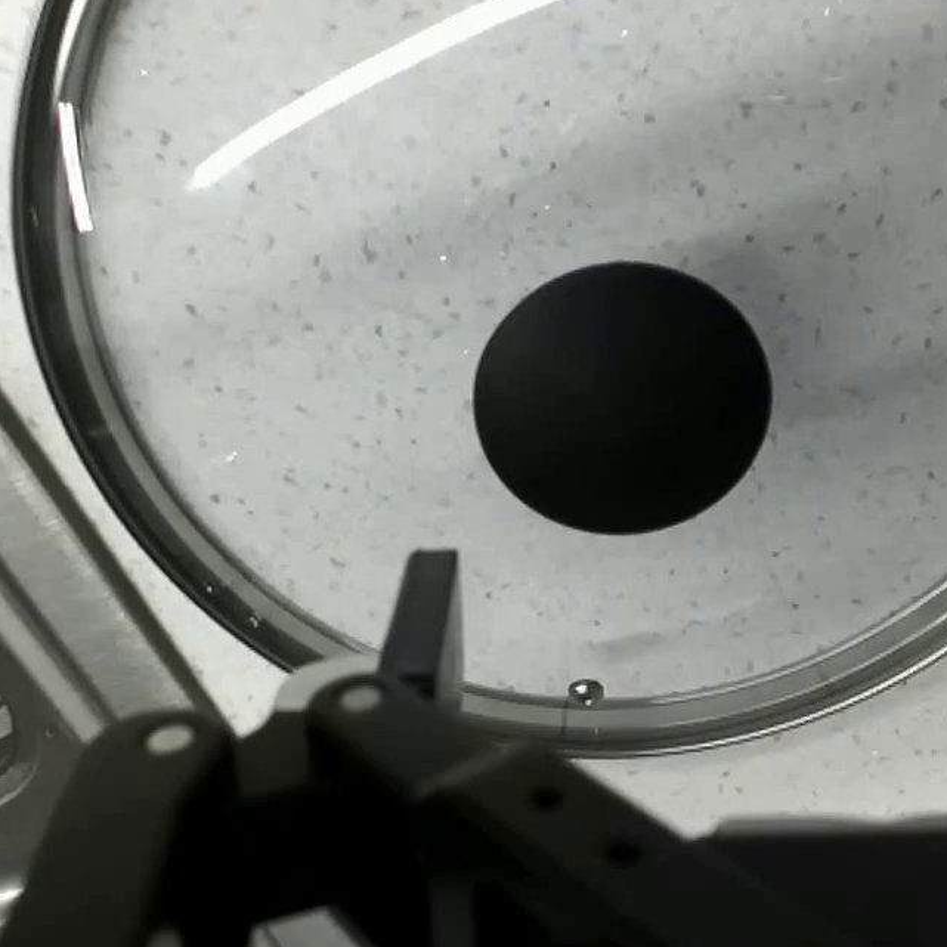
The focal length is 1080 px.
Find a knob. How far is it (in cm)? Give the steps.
Position in the image: (622, 399)
Edge pixels: (490, 465), (754, 333)
Apparent span = √((754 - 490)² + (465 - 333)²) = 295 px
Real span ≈ 5.8 cm
Depth = focal length · real span / apparent span = 1080 · 5.8 / 295 = 21.2 cm
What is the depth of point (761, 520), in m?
0.30
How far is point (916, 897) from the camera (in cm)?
8.6
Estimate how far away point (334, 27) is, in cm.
23.9
